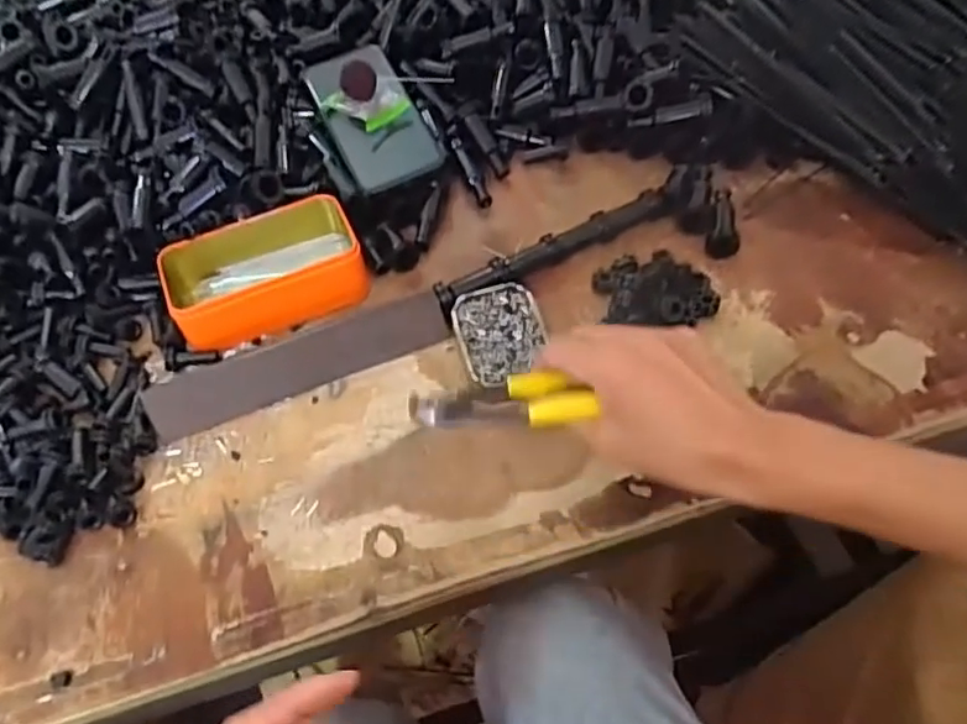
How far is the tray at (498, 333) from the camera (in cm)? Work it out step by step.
Endpoints: (470, 292), (502, 383)
Actual size ≈ 6.9 cm
Apparent size = √((502 - 470)² + (383 - 292)²) = 96 px
Focal length ≈ 710 px
Depth = focal length × actual size / apparent size = 710 × 6.9 / 96 = 51.0 cm
